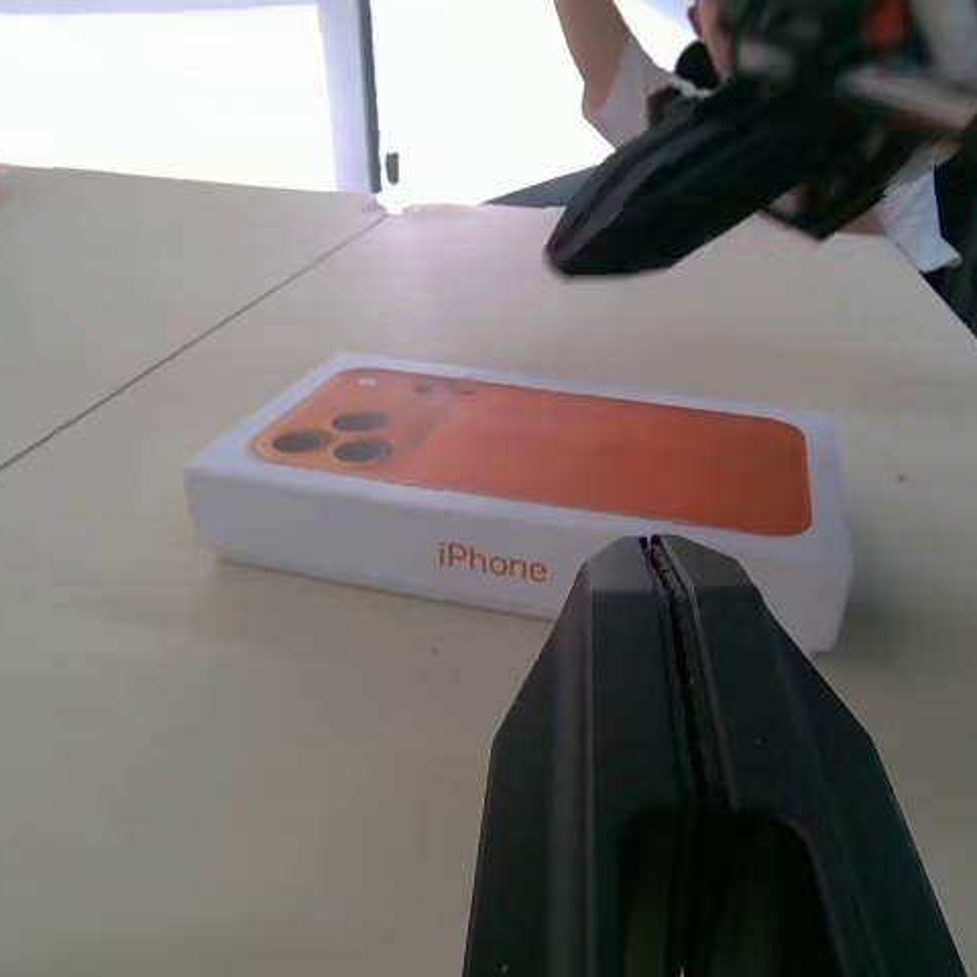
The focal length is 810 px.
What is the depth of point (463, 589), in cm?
20.9
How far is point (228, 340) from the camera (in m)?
0.382
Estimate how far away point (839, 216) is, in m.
0.215
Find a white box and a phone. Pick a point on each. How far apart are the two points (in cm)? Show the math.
White box: at (467, 497), depth: about 20.2 cm
Phone: at (688, 467), depth: about 22.3 cm
Offset across the image: about 5.9 cm
Depth offset = 22.3 - 20.2 = 2.1 cm
Straight-line distance = sqrt(offset across the image^2 + depth offset^2) = sqrt(5.9^2 + 2.1^2) = 6.3 cm
